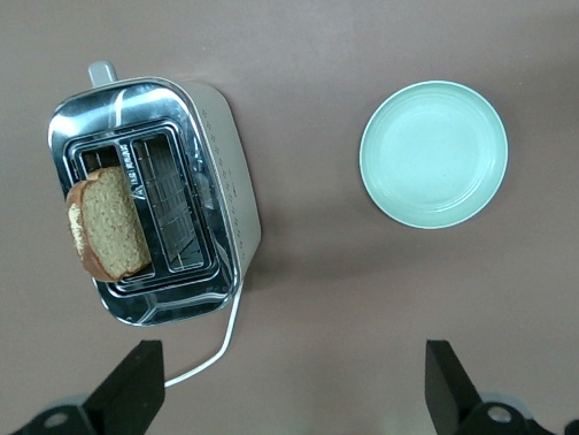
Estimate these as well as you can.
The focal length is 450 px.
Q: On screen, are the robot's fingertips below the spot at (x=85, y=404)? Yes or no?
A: No.
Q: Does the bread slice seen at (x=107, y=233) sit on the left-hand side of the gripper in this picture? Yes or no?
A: yes
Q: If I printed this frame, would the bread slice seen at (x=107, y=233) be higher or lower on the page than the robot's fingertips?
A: The bread slice seen at (x=107, y=233) is higher in the frame.
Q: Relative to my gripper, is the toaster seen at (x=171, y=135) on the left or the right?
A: Should be left.
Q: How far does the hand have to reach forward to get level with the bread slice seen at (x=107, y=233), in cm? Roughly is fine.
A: About 26 cm, forward only.
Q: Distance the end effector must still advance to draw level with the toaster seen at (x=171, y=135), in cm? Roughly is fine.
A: 27 cm in the pointing direction.
